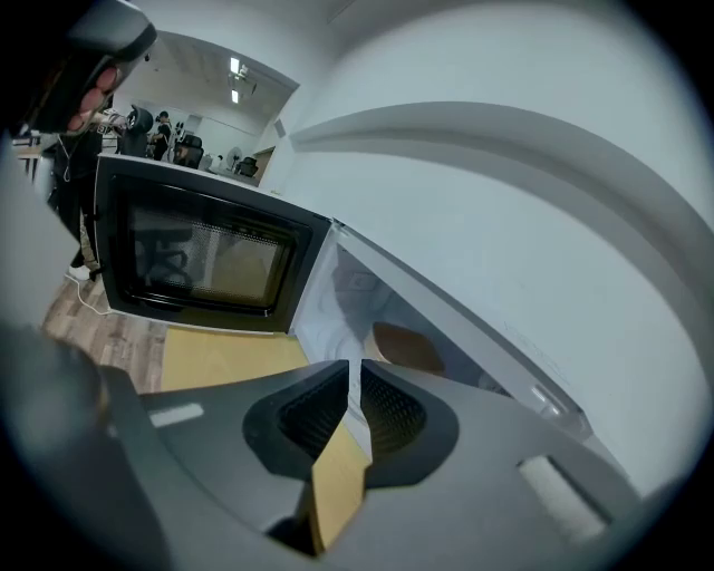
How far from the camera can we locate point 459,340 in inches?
5.02

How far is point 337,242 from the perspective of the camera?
25.6 cm

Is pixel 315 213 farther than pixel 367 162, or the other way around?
pixel 367 162

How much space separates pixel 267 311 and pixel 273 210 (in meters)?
0.18

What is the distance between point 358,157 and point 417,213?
1.951 feet

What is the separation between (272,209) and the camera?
194mm

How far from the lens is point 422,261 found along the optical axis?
560 mm

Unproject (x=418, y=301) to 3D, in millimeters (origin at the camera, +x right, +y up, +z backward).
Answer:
(60, -20, -159)

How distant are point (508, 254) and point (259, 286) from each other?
0.60m

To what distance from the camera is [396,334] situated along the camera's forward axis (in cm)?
33.7

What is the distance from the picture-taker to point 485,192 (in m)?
0.42

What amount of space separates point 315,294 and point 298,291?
31 mm

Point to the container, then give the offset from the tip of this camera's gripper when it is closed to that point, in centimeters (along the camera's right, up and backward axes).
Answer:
[407, 347], offset (10.7, -7.8, -20.8)

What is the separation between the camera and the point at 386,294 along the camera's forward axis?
476mm

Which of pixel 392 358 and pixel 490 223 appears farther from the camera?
pixel 490 223

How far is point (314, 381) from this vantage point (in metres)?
0.07

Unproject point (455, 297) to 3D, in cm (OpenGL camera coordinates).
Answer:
(8.7, -1.4, -13.7)

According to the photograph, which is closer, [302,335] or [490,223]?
[302,335]
